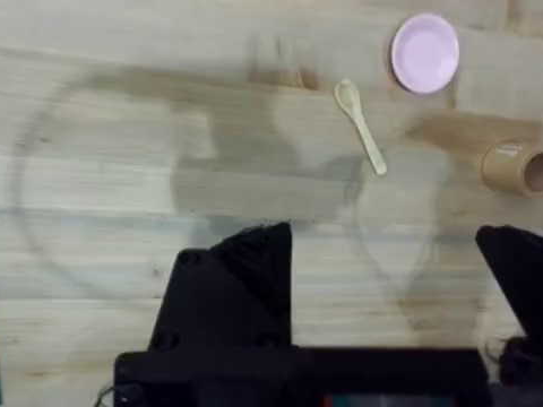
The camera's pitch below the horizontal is 73 degrees.
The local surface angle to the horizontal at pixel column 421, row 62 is 3 degrees.
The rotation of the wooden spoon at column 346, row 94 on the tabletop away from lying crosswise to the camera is 57 degrees.
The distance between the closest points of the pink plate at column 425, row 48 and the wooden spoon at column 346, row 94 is 4.1 centimeters.
